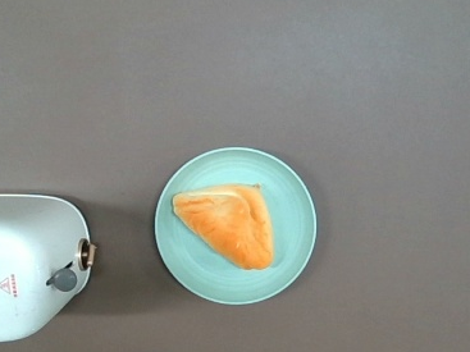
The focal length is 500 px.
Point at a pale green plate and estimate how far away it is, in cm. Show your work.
Location: (196, 265)
Edge pixels: (155, 225), (315, 225)
Apparent span = 315 - 155 = 160 px
Actual span ≈ 20.0 cm
Distance = focal length * actual span / apparent span = 500 * 20.0 / 160 = 62.5 cm
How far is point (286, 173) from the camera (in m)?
0.61
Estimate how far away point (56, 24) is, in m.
0.58
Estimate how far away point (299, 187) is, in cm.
60.9
